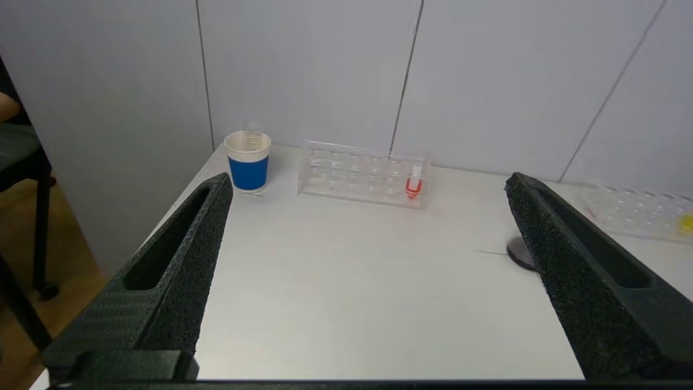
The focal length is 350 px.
In this image, the depth of the spot at <329, 211> is roughly 24.4 inches.
Out of the spot at <38, 264> and the spot at <354, 273>, closest to the camera is the spot at <354, 273>.
Comparing the spot at <60, 46> with the spot at <124, 249>, the nearer to the camera is the spot at <60, 46>.
Of the spot at <158, 54> and the spot at <25, 249>, the one nearer the lens is the spot at <158, 54>.
